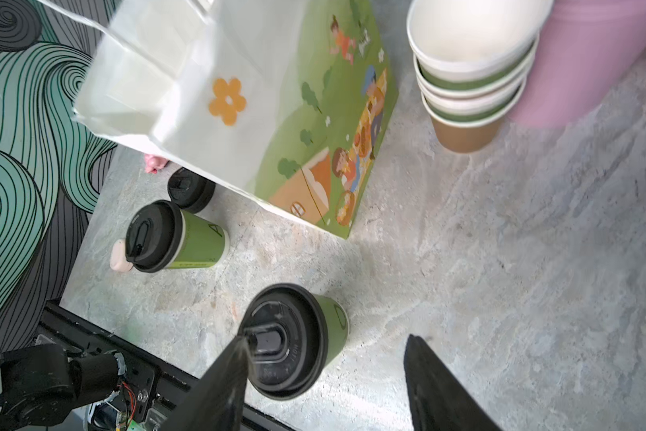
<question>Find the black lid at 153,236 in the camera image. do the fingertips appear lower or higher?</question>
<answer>lower</answer>
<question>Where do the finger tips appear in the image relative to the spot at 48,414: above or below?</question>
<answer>above</answer>
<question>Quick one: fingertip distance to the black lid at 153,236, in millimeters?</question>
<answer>roughly 320 mm</answer>
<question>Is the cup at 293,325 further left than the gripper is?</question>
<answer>yes</answer>
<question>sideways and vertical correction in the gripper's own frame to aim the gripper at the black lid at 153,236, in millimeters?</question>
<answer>left: 210 mm and down: 102 mm</answer>
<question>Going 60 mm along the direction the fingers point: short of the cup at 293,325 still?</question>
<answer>yes</answer>
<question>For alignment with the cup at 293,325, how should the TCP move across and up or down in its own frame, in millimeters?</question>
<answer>left: 24 mm and down: 104 mm</answer>
